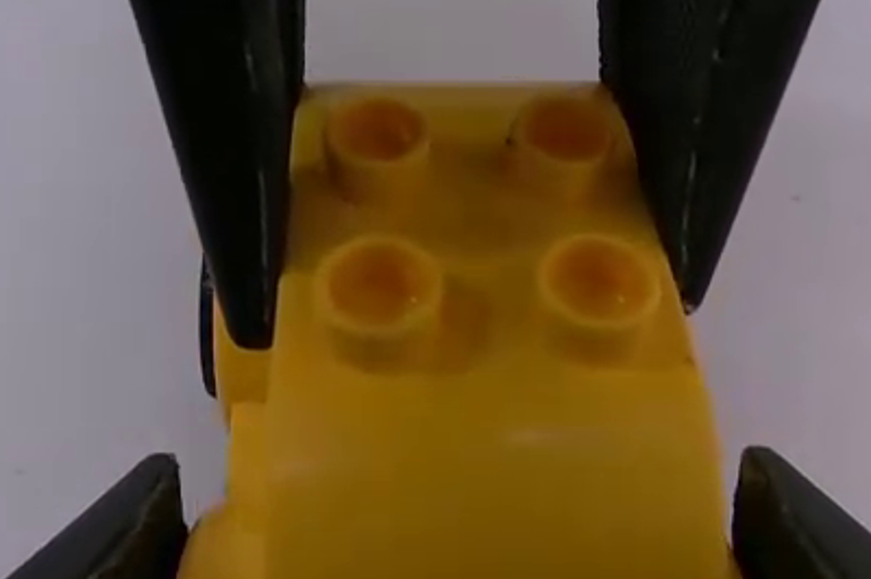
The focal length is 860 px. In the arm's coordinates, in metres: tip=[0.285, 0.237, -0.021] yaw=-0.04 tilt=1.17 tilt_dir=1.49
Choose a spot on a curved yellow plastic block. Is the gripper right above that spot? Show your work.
Curved yellow plastic block: at (471, 514)
Where the gripper would land: (468, 505)
Error right in the image ≈ -0.002 m
Error up in the image ≈ -0.013 m
Image right, in the arm's axes = (cos(yaw), sin(yaw)) = (cos(-0.04), sin(-0.04)) = (0.999, -0.040)
Image up, in the arm's axes = (-sin(yaw), cos(yaw)) = (0.040, 0.999)
Move = error right × image right + error up × image up = -0.002 × (0.999, -0.040) + (-0.013) × (0.040, 0.999) = (-0.003, -0.013) m
New position = tip + move = (0.285, 0.237) + (-0.003, -0.013) = (0.282, 0.224) m
Distance to move = √((-0.003)² + (-0.013)²) = 0.013 m
Lined up (within 0.02 m)? 0.013 < 0.02, so yes
